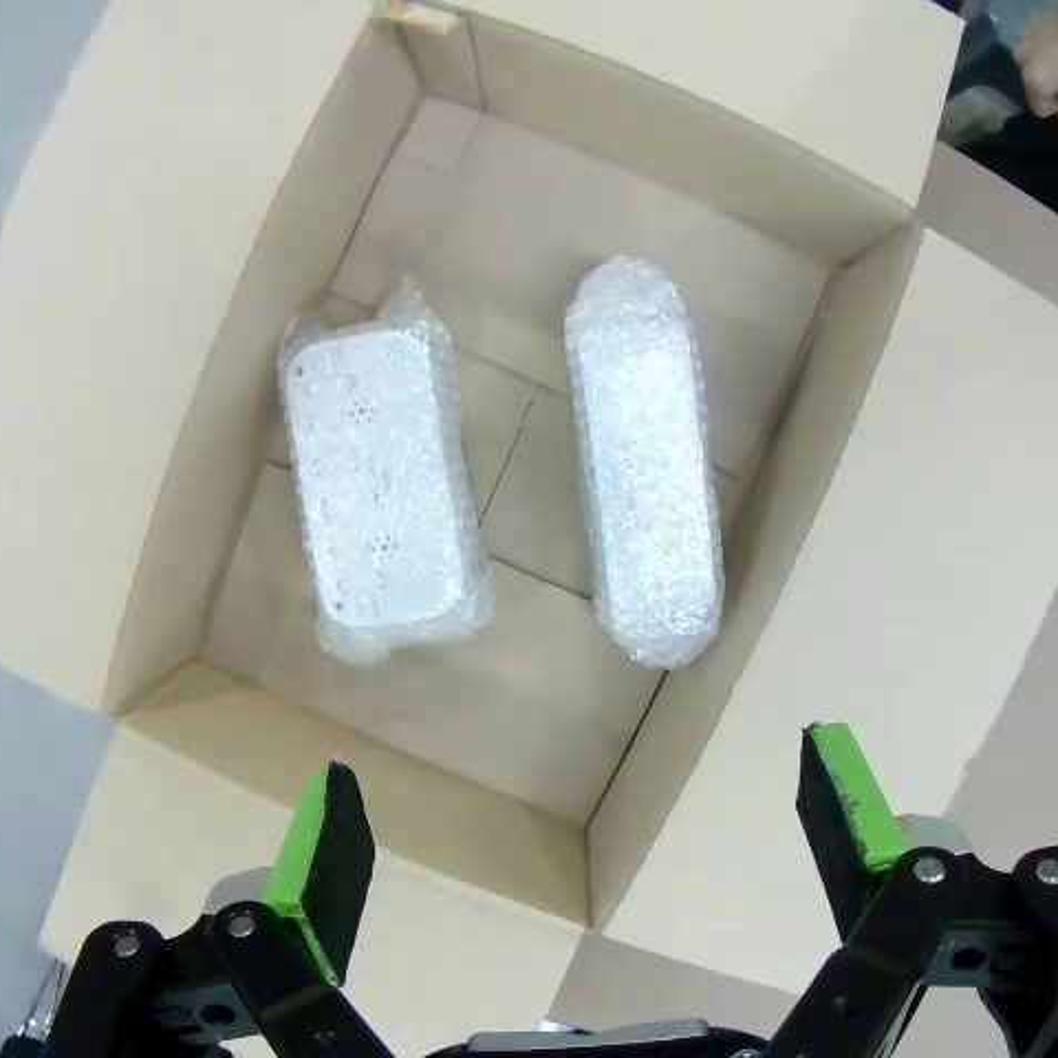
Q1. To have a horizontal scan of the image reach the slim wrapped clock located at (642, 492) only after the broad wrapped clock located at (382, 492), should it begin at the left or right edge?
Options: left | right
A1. left

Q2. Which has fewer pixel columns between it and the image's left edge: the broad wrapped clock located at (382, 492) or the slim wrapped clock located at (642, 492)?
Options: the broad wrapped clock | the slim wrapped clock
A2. the broad wrapped clock

